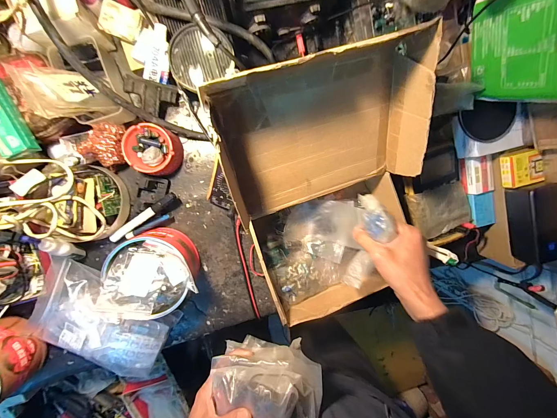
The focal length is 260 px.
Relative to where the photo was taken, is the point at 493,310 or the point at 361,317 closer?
the point at 493,310

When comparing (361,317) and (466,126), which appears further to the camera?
(361,317)

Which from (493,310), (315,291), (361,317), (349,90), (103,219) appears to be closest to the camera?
(349,90)

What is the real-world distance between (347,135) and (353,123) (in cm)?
1.8

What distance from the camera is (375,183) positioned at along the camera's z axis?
1.549ft

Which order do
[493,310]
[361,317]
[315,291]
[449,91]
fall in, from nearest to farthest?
[449,91] → [315,291] → [493,310] → [361,317]

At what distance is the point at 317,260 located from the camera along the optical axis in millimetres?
491

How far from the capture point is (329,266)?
1.616 feet

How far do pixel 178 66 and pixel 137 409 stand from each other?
0.804 meters

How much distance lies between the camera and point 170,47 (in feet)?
1.237

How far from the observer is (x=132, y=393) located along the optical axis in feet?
2.051

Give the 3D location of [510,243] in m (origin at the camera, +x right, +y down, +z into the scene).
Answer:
(0.422, 0.063, 0.465)

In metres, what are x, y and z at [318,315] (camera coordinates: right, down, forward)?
(0.067, 0.179, 0.434)

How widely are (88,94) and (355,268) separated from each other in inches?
18.91

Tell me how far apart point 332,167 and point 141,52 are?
338 mm

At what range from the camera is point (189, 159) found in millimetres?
467

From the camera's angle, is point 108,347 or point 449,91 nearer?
point 449,91

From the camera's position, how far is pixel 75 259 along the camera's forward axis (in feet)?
1.447

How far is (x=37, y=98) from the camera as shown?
345mm

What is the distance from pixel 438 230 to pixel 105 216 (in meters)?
0.588

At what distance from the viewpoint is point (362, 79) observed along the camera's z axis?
0.328 meters

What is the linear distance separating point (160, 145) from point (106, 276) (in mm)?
219

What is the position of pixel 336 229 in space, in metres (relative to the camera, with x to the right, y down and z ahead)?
(0.105, 0.036, 0.457)
